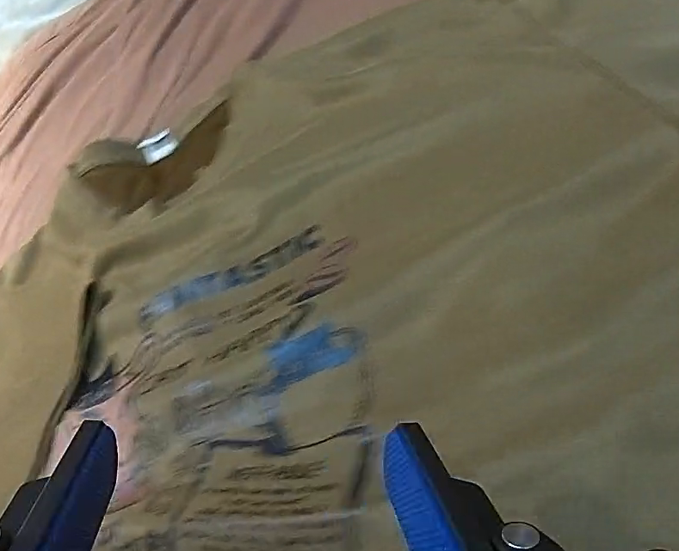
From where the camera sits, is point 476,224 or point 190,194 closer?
point 476,224

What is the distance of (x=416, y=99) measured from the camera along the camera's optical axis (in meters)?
0.309

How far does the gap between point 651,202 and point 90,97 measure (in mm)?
542

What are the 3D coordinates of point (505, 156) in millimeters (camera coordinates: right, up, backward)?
(81, 58, -254)

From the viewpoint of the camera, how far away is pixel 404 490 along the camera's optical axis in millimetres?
93

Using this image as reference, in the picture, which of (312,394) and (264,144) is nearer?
(312,394)

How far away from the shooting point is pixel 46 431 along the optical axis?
29.9 centimetres

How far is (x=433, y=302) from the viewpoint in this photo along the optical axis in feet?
0.750

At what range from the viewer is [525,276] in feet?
0.707

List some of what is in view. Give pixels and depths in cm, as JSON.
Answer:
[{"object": "printed graphic", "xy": [249, 457], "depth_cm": 22.6}]

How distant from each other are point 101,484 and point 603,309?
18.0 cm

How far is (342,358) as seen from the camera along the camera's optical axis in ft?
0.769

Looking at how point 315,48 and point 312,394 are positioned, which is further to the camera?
point 315,48

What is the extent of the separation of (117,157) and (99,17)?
1.165 ft

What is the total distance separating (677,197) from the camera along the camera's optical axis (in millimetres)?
203

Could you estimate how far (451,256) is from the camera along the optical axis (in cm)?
23.7

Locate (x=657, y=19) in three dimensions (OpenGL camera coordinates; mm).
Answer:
(193, 151, -259)

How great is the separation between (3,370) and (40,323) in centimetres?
4.9
